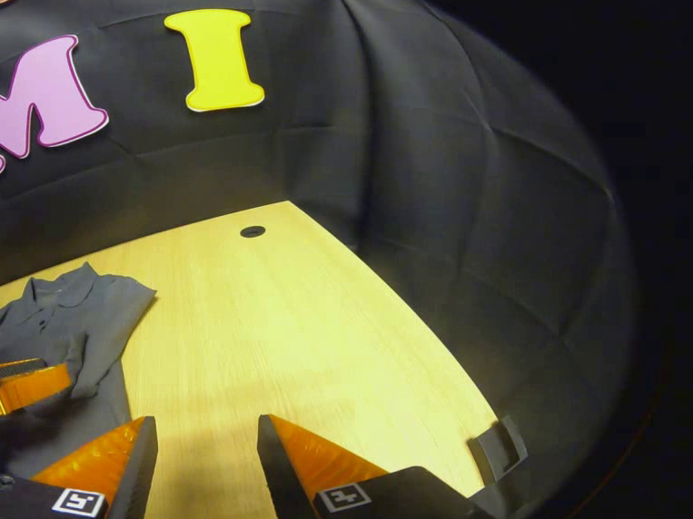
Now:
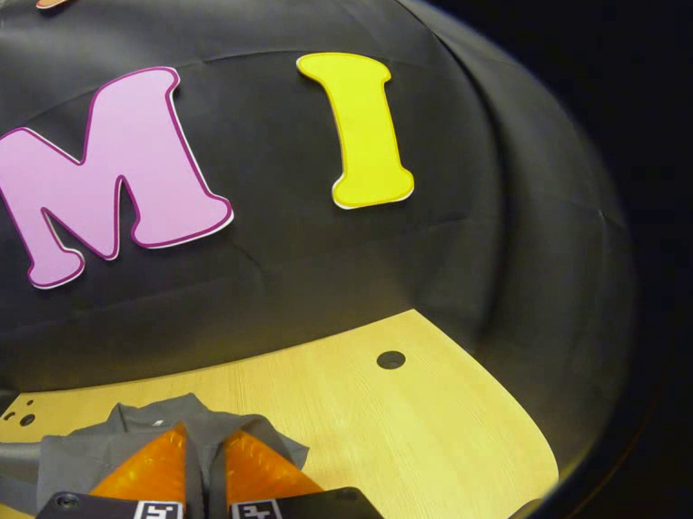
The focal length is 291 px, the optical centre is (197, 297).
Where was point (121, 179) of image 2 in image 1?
[32, 105]
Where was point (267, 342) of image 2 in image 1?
[149, 224]
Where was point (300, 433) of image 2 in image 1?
[162, 286]
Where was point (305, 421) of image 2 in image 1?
[170, 277]
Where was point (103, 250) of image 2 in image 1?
[18, 152]
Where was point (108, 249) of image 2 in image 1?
[21, 151]
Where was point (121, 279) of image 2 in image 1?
[31, 173]
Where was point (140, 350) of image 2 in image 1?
[48, 236]
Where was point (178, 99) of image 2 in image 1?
[75, 53]
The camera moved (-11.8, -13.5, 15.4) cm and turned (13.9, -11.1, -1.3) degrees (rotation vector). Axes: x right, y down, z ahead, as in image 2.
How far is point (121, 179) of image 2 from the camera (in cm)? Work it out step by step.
Same point in image 1: (32, 105)
Lens distortion: too large to triangulate
Estimated depth ≈ 37.1 cm
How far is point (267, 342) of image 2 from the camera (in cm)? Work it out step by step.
Same point in image 1: (149, 224)
Lens distortion: too large to triangulate
Estimated depth ≈ 57.0 cm
